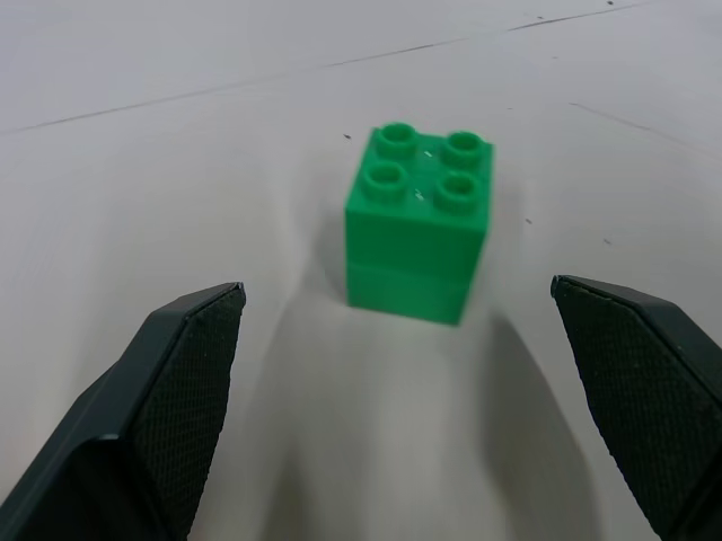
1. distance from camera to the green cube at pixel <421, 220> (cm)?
Along the camera's viewing axis, the green cube at pixel <421, 220> is 9.6 cm out.
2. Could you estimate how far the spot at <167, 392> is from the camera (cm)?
The spot at <167, 392> appears at a camera distance of 6.2 cm.
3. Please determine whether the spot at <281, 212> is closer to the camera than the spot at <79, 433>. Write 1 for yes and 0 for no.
0
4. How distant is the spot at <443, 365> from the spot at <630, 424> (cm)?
Measured point to point, the spot at <630, 424> and the spot at <443, 365> are 4.7 cm apart.
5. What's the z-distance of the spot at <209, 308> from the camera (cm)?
The estimated depth of the spot at <209, 308> from the camera is 8.0 cm.
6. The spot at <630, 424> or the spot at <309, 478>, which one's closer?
Weighing the spot at <309, 478> against the spot at <630, 424> for camera distance, the nearer is the spot at <630, 424>.
